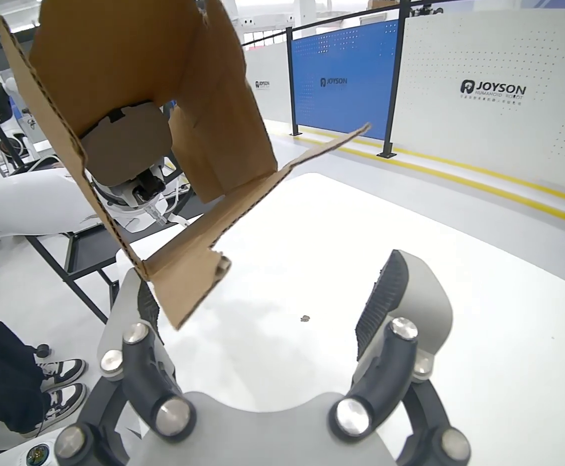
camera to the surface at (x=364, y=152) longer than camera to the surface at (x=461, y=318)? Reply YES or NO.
YES

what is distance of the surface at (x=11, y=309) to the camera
About 1124 mm

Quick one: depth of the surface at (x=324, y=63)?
About 2391 mm

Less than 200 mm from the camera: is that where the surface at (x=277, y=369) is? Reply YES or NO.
NO

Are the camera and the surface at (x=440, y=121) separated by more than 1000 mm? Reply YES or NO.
YES

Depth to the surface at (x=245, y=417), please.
About 53 mm

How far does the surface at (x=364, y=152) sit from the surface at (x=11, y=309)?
About 2787 mm

